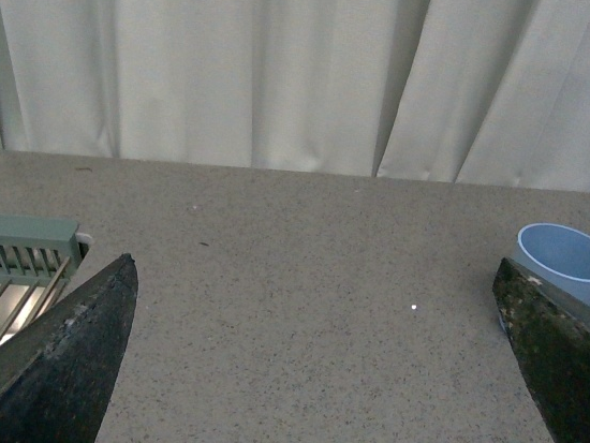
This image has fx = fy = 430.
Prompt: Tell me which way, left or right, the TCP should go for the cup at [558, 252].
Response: Right.

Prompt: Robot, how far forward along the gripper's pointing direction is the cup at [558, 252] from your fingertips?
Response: 25.8 centimetres.

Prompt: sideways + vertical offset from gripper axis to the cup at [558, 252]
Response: Right by 27.6 centimetres; down by 19.8 centimetres.

